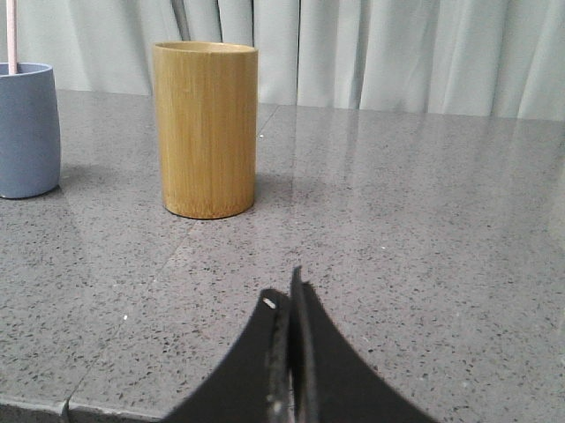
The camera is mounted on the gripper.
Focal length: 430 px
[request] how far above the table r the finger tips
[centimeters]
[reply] 8.5
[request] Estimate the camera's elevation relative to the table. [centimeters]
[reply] 16.2
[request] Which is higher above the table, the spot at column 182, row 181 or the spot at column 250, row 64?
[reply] spot at column 250, row 64
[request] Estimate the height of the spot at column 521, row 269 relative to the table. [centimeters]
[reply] 0.0
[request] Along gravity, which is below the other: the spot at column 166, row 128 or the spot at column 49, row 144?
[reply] spot at column 49, row 144
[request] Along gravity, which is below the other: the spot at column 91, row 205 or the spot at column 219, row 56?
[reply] spot at column 91, row 205
